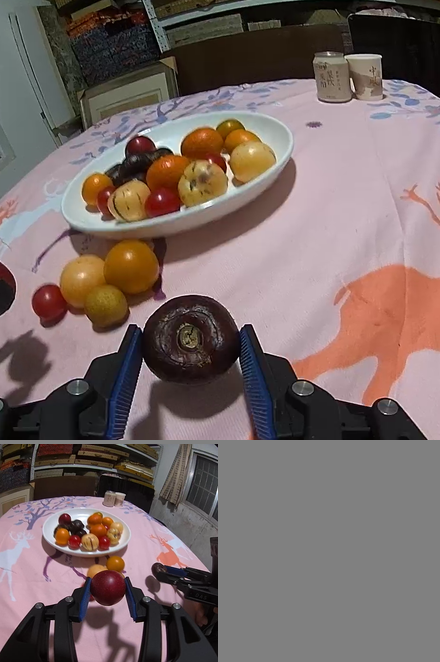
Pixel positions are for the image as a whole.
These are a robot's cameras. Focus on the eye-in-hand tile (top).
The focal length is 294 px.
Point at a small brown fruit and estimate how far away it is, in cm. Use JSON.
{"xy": [106, 305], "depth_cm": 18.1}
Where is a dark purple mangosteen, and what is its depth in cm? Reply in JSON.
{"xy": [190, 339], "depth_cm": 11.3}
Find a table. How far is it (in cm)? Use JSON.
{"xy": [328, 172], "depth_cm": 25.6}
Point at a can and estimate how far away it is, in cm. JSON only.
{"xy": [331, 76], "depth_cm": 38.6}
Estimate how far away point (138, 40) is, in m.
1.27
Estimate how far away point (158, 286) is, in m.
0.21
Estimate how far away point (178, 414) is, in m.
0.13
